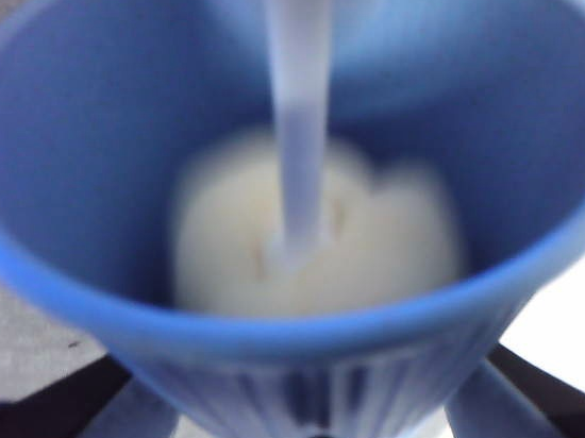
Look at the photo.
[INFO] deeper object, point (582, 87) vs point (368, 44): point (368, 44)
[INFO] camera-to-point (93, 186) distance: 92 millimeters
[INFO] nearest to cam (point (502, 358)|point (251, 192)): point (502, 358)
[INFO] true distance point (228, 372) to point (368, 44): 76 millimeters
